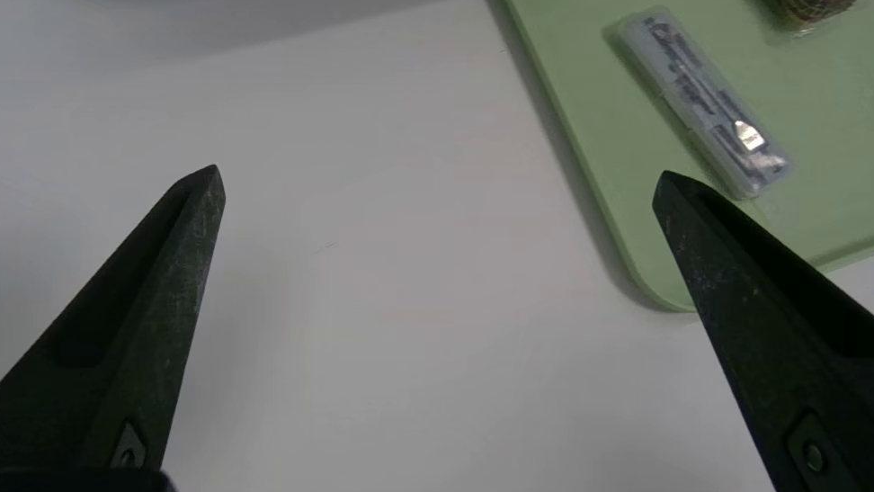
(1) Check the length of the case. A rough figure will do.
Solution: ~13 centimeters
